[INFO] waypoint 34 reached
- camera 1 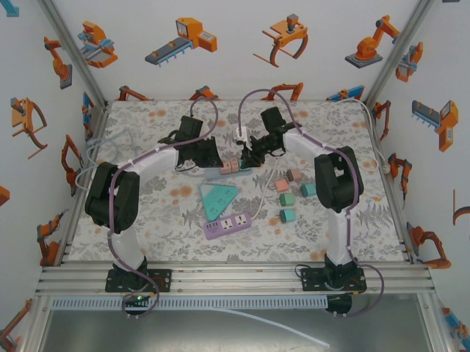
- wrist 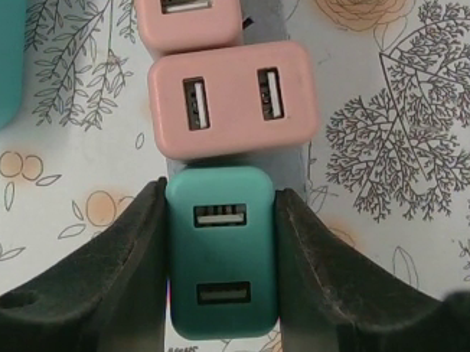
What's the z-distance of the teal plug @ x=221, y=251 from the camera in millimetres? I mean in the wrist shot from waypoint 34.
133
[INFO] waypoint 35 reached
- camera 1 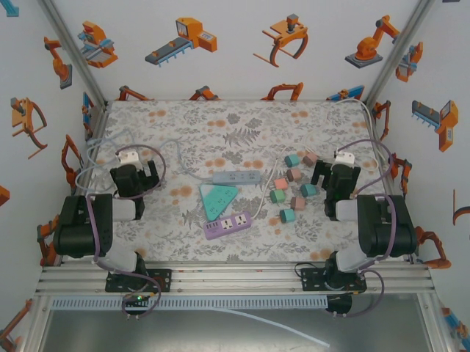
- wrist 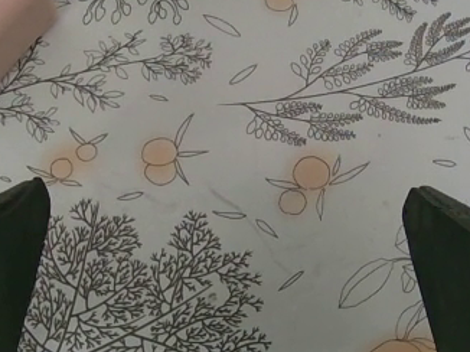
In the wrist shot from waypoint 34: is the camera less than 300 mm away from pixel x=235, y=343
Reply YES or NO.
YES
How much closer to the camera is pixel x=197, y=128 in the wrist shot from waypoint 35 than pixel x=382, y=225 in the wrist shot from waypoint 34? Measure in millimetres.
31
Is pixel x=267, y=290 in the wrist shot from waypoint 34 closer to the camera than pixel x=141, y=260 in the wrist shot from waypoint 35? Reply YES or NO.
YES
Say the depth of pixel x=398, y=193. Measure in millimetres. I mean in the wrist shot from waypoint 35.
179
